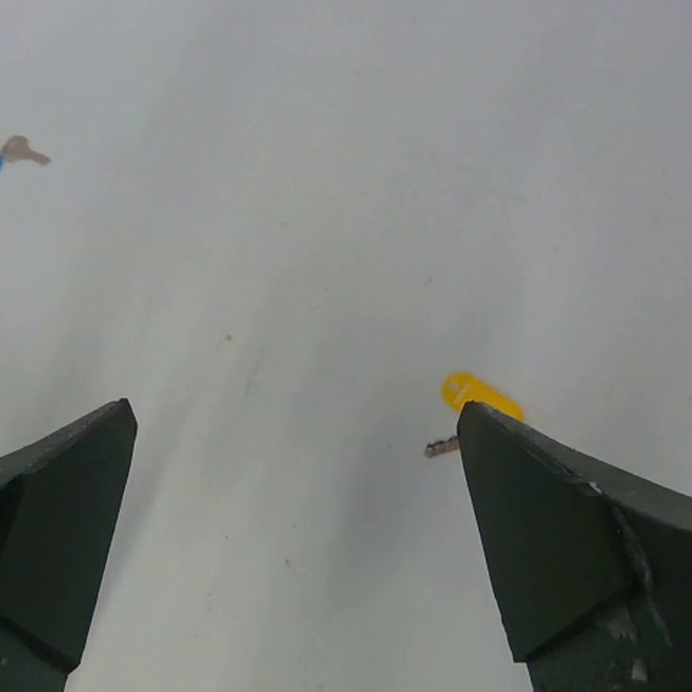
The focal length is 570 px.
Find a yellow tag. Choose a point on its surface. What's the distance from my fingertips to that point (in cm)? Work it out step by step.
Where the fingertips would meet: pixel (295, 413), depth ~ 14.9 cm
Yellow tag: pixel (462, 388), depth ~ 32.3 cm
Forward = object depth - fingertip depth = 32.3 - 14.9 = 17.4 cm
Right of the fingertips ~ 9.4 cm
Down from the fingertips ~ 0.5 cm
Distance = sqrt(forward**2 + right**2 + down**2) = sqrt(17.4**2 + 9.4**2 + 0.5**2) = 19.8 cm
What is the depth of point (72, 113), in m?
0.472
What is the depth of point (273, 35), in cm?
44.1
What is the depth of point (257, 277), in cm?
38.0
